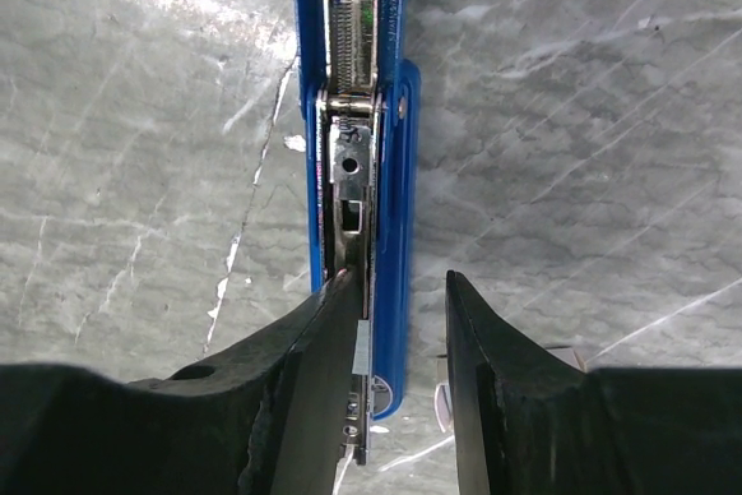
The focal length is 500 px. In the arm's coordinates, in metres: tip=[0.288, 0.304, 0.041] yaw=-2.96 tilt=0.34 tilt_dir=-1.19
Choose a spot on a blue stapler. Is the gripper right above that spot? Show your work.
Blue stapler: pixel (358, 83)
Going straight down, the gripper lands at: (404, 251)
Offset right in the picture: about -0.009 m
Offset up in the picture: about 0.059 m
Picture right, in the arm's axes = (cos(yaw), sin(yaw)) = (cos(-2.96), sin(-2.96)) = (-0.984, -0.181)
Picture up, in the arm's axes = (-sin(yaw), cos(yaw)) = (0.181, -0.984)
Move = offset right * picture right + offset up * picture up = -0.009 * (-0.984, -0.181) + 0.059 * (0.181, -0.984) = (0.020, -0.056) m
New position = tip + move = (0.288, 0.304) + (0.020, -0.056) = (0.308, 0.248) m
Length of the move = sqrt(0.020^2 + (-0.056)^2) = 0.059 m
Lined up (within 0.02 m)? 0.059 >= 0.02, so no
